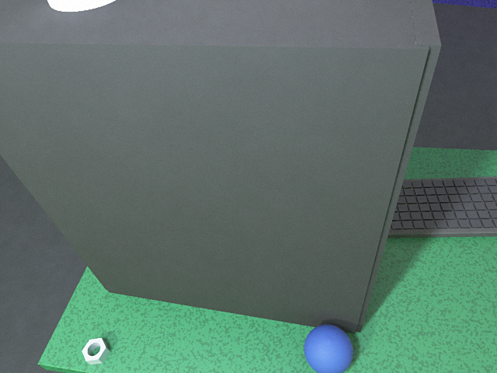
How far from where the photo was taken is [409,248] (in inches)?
26.45

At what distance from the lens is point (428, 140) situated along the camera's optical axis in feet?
6.028

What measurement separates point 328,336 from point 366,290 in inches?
3.53

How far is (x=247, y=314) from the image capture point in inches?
24.24

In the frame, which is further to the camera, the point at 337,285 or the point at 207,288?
the point at 207,288

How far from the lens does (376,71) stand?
26.4 cm

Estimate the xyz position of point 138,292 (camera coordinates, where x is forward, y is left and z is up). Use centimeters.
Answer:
(64.5, 18.2, -17.6)

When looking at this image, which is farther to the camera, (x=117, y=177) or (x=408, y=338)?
(x=408, y=338)

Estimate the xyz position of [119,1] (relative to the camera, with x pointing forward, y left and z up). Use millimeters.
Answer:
(348, 115, 165)

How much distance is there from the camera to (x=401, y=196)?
727mm

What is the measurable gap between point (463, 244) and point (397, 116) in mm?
483

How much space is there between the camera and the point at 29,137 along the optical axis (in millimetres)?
400

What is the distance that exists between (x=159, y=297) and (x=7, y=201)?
61.81 inches

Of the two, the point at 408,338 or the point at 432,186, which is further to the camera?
the point at 432,186

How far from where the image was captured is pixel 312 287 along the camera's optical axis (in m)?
0.507

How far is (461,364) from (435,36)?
0.482 metres

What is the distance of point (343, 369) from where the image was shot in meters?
0.515
